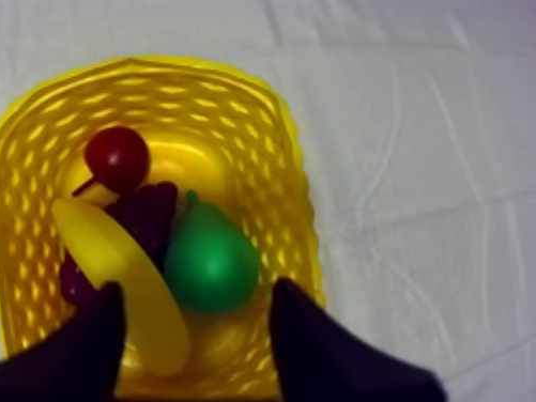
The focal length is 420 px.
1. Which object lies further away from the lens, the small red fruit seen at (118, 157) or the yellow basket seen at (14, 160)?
the small red fruit
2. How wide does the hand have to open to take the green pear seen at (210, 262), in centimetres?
6 centimetres
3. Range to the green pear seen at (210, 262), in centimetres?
26 centimetres
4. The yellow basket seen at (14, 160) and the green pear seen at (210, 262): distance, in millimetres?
137 millimetres
